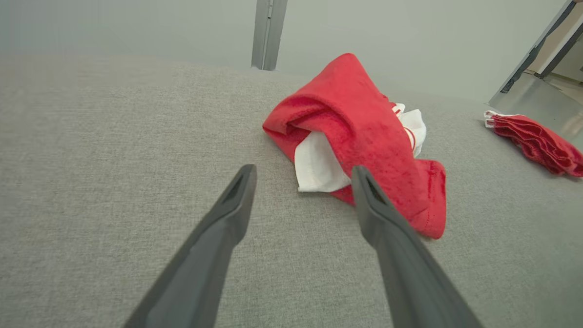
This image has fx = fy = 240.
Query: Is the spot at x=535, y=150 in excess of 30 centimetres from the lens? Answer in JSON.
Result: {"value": true}
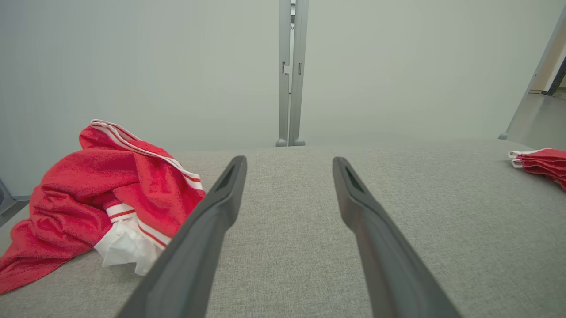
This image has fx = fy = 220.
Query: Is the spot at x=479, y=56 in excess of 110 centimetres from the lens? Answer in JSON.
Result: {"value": false}
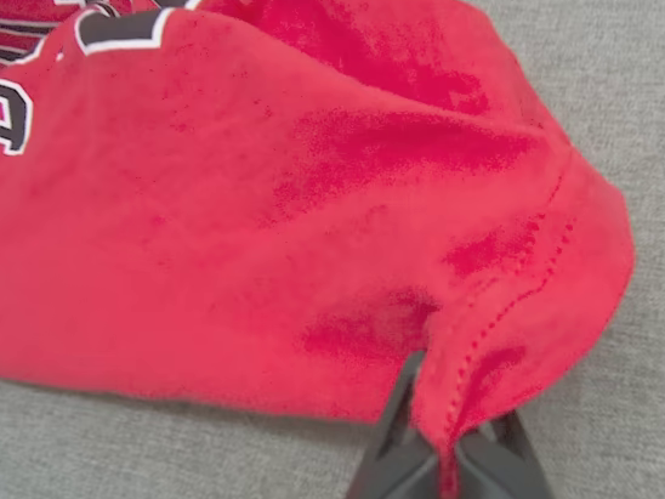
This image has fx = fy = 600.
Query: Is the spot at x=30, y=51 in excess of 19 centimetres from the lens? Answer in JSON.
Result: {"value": true}
